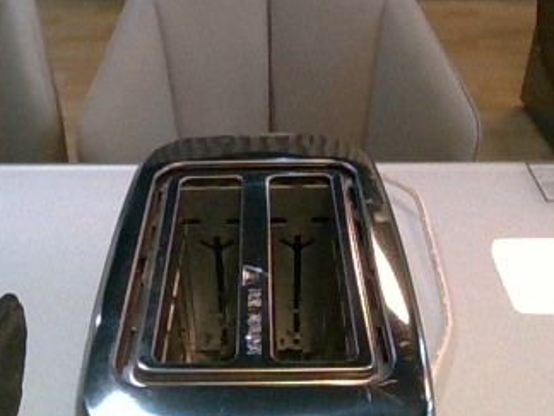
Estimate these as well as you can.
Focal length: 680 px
Given the gripper's current pointing direction, how far ahead of the fingertips is the toaster at [259, 404]? Roughly is fine. Use a full sentence.
Along the tool axis, the toaster at [259, 404] sits beyond the tool tip by 4 inches.
Find the gripper displacement, left-right and up-down in the camera view, that aligns it with the toaster at [259, 404]. Roughly is fine. Use a full sentence.
The alignment correction needed for the toaster at [259, 404] in the gripper's own frame is 0 inches to the left and 6 inches down.
